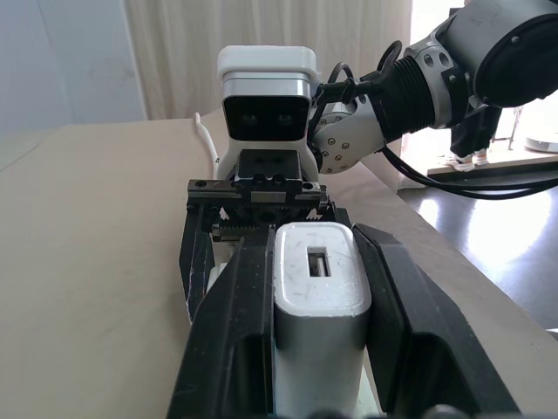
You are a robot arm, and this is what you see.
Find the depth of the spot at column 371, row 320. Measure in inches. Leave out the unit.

3.0

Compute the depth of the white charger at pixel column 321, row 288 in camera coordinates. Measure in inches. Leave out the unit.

3.0

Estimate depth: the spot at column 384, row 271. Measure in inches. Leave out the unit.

2.8

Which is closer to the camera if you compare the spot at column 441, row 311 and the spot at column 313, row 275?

spot at column 441, row 311

